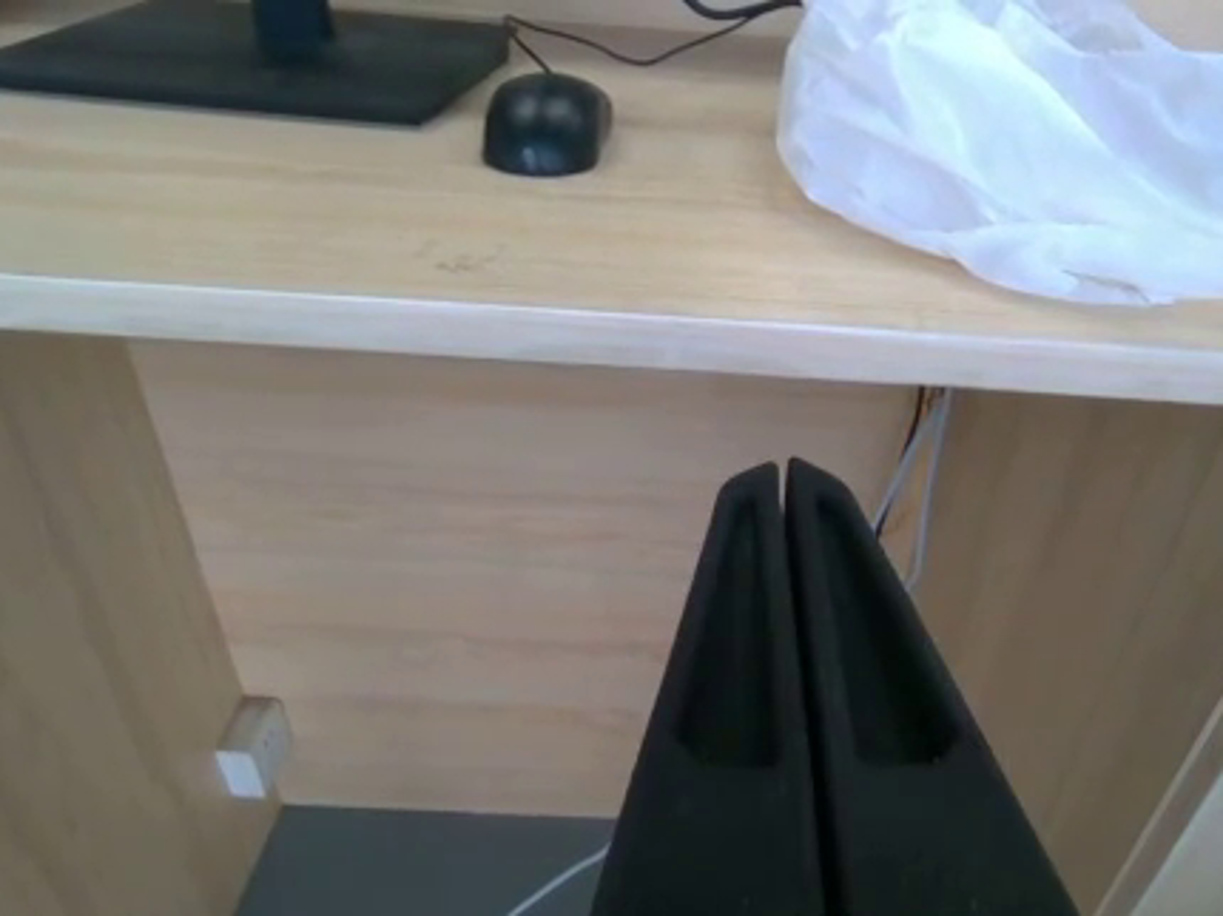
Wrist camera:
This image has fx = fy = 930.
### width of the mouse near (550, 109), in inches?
2

